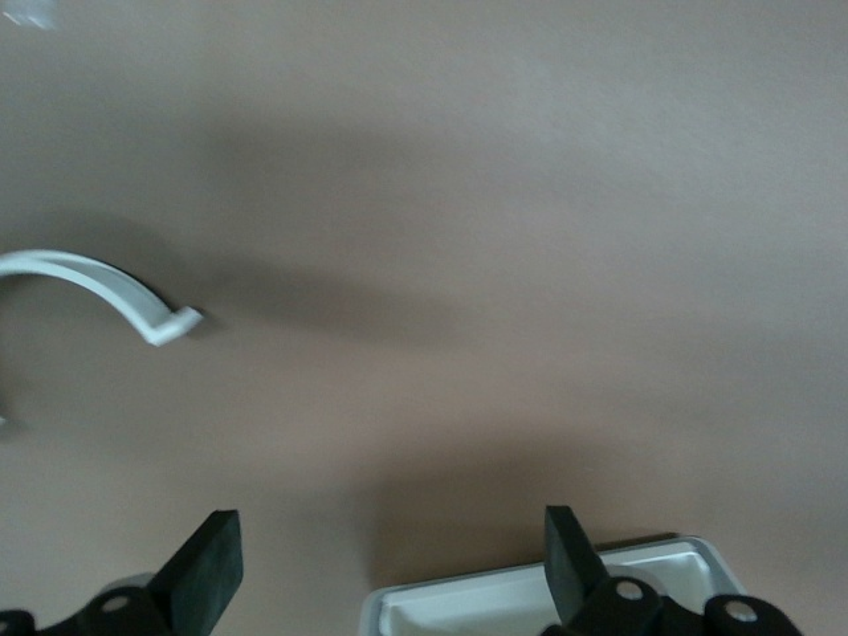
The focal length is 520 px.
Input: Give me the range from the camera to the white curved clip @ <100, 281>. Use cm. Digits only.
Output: 30.9
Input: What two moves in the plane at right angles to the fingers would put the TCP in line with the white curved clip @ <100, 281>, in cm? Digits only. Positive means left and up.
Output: (18.9, 7.5)
